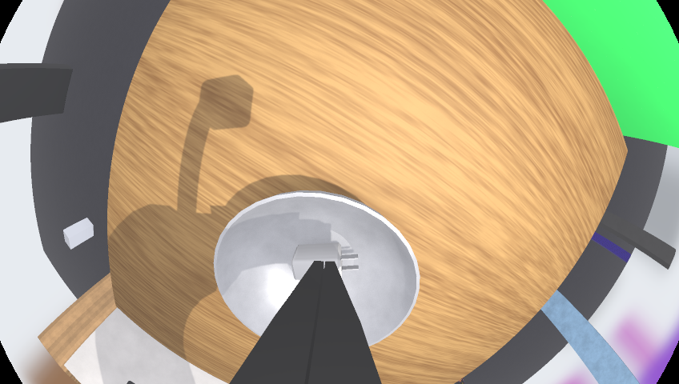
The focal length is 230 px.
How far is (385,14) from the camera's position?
0.179 meters

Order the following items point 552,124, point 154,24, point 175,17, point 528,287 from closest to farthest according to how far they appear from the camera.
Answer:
point 175,17
point 552,124
point 528,287
point 154,24

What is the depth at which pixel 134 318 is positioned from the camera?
0.331m

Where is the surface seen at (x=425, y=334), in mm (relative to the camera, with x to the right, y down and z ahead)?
(132, 220, 291)

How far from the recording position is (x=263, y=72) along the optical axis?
0.199m

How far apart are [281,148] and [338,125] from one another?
0.198 feet

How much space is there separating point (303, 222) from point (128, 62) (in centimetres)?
187.5

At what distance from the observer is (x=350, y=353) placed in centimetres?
6.5

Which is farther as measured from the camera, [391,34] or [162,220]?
[162,220]

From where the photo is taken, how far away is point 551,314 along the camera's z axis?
90.7 cm

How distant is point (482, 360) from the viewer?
0.324m

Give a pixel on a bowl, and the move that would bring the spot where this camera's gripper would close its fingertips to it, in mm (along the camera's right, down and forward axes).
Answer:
(315,221), offset (-16, -16, 102)

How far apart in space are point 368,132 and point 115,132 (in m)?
1.937

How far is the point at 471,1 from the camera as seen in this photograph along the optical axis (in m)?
0.166

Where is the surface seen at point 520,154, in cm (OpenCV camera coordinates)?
(21.4, -4.4, 21.3)

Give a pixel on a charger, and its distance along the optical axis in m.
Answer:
(319,254), 0.217 m

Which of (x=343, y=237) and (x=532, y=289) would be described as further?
(x=532, y=289)

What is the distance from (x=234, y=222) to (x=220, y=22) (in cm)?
21.6

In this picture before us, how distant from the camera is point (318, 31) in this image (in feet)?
0.614
